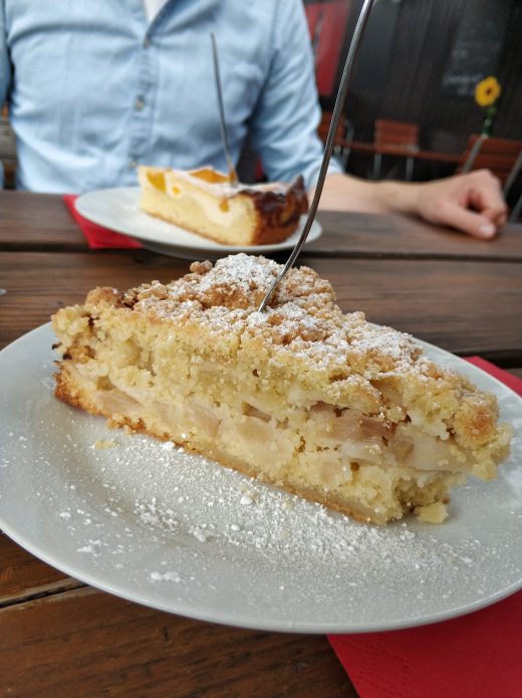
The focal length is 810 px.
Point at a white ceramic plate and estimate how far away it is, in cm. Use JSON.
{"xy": [166, 233], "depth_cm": 58.9}
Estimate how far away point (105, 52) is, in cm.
70.7
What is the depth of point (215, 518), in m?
0.362
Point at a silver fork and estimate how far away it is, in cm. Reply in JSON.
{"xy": [222, 111], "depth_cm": 64.3}
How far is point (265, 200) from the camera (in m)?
0.598
